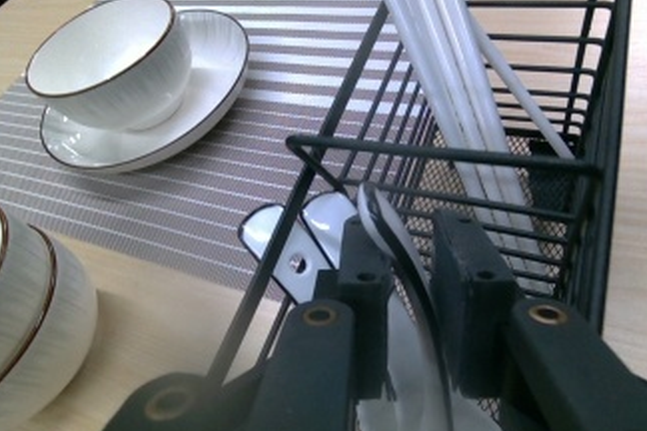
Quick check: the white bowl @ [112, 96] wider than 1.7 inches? Yes
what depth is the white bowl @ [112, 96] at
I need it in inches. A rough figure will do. 11
